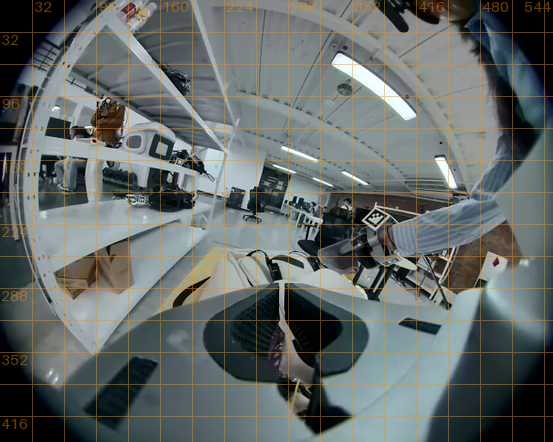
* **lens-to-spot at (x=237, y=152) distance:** 4.79 m
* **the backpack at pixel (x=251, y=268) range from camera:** 0.25 m
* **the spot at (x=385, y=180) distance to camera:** 3.69 m
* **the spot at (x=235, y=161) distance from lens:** 4.87 m
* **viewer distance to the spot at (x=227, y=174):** 4.93 m
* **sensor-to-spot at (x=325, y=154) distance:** 4.06 m
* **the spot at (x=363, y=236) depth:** 0.36 m
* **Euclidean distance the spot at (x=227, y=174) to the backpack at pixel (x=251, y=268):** 5.47 m
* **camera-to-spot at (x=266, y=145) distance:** 4.53 m
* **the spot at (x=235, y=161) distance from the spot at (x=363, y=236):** 5.50 m
